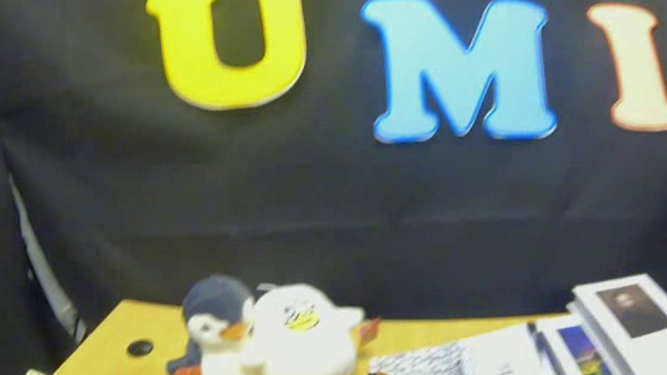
Depth of the white round plush at (303, 343) from the viewer? Tell me briefly. Answer: 46.2 cm or so.
Distance to the spot at (528, 213) exceeds distance to the spot at (279, 327) by how much? Tell me briefly. Answer: It's 23.6 cm deeper.
Which is closer: the spot at (47, 215), the dark penguin toy at (216, 333)? Tell me briefly. Answer: The closer one is the dark penguin toy at (216, 333).
